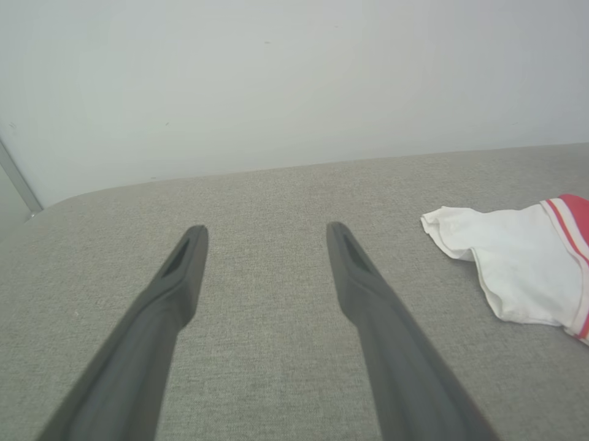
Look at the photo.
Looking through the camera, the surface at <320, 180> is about 39 cm away.
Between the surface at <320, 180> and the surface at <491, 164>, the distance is 23 cm.
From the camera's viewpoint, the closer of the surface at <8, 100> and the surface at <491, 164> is the surface at <491, 164>.
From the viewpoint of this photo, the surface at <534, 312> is 20 cm away.
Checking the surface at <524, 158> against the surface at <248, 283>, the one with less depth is the surface at <248, 283>.
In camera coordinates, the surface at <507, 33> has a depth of 51 cm.
